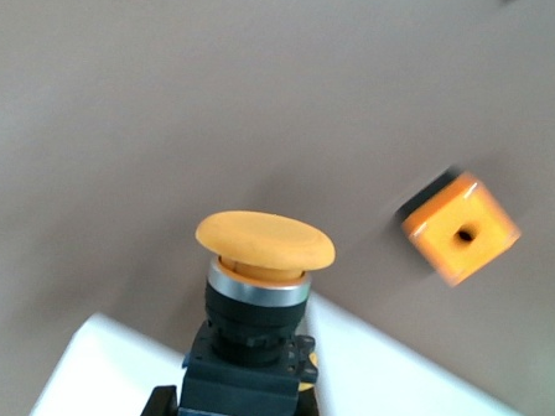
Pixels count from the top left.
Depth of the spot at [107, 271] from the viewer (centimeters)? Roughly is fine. Maybe 55 cm.
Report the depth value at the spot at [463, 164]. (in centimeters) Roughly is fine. It's about 51 cm away.
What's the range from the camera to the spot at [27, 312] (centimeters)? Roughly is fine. It's about 57 cm away.
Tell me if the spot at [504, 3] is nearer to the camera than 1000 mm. yep
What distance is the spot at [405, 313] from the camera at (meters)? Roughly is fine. That's 0.57 m.
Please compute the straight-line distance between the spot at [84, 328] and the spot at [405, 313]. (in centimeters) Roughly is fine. I'd say 38 cm.
